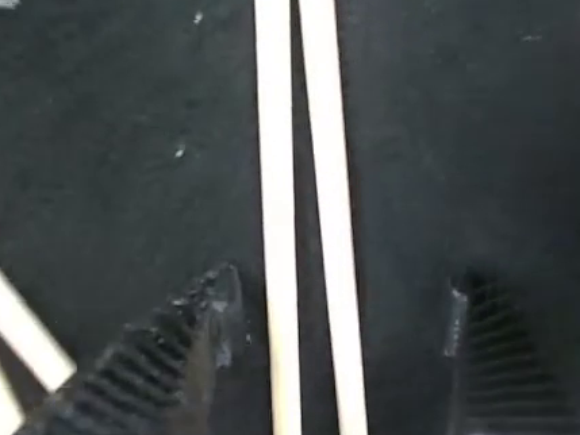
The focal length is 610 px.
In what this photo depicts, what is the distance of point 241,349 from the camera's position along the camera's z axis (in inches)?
5.05

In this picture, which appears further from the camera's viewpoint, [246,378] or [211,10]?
[246,378]

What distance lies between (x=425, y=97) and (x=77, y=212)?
0.230ft

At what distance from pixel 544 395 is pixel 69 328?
0.089 meters

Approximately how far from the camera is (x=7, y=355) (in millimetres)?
126

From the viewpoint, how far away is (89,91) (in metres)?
0.111

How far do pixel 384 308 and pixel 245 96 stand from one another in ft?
0.172

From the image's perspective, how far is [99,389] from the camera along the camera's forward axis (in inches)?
3.72

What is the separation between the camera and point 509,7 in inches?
4.42

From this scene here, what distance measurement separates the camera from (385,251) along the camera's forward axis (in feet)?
0.409

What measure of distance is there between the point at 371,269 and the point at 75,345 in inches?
2.46

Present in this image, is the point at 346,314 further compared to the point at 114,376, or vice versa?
the point at 346,314

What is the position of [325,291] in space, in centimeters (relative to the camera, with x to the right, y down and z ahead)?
(0.7, 1.5, 12.7)

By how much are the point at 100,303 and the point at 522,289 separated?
8.7 centimetres

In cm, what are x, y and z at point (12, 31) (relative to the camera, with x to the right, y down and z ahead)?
(-4.9, -3.3, 10.8)

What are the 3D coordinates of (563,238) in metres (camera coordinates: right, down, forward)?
(0.056, 0.004, 0.126)

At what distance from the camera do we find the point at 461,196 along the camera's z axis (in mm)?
122

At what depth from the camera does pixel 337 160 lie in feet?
0.388

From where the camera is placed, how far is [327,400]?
0.441ft

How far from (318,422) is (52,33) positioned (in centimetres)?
9.5
